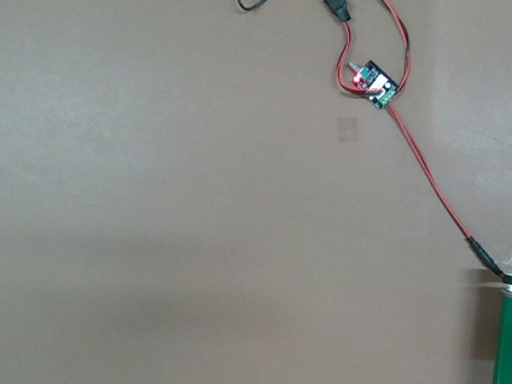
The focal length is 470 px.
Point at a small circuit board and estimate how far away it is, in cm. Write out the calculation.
Pixel: (368, 76)
Edge pixels: (354, 63), (391, 100)
Apparent size = sqrt((391 - 354)^2 + (100 - 63)^2) = 52 px
True size ≈ 6.2 cm
Depth = focal length * true size / apparent size = 470 * 6.2 / 52 = 56.0 cm
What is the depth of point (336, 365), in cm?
60.3
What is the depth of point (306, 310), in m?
0.595
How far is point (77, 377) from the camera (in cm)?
60.8
